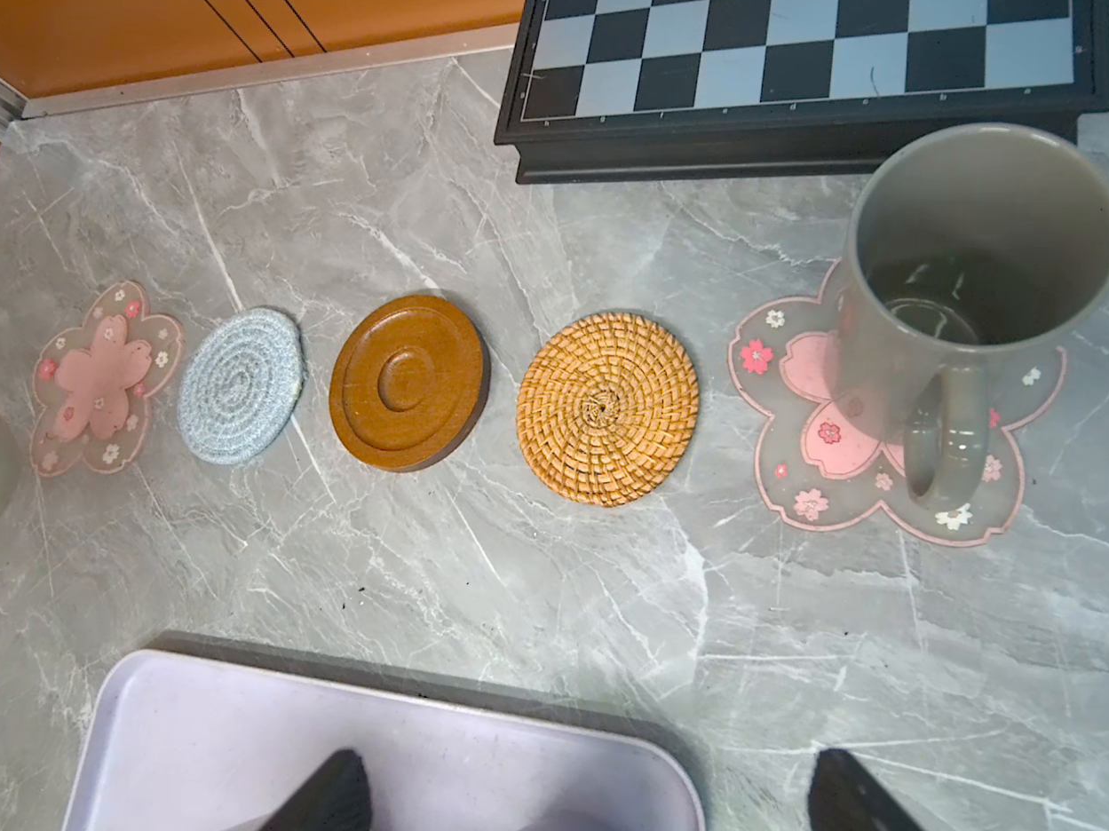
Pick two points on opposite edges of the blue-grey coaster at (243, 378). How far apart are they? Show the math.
True size ≈ 10.9 cm
Edges: (211, 462), (272, 309)
Size in the image = √((272 - 211)² + (462 - 309)²) = 165 px
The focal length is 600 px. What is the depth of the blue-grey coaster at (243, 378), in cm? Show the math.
Distance from the camera = focal length · true size / size in the image = 600 · 10.9 / 165 = 39.6 cm
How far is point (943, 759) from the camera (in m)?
0.260
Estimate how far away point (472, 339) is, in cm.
37.1
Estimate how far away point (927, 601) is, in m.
0.277
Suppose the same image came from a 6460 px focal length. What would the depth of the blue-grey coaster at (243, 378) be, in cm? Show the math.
Distance from the camera = focal length · true size / size in the image = 6460 · 10.9 / 165 = 426.8 cm
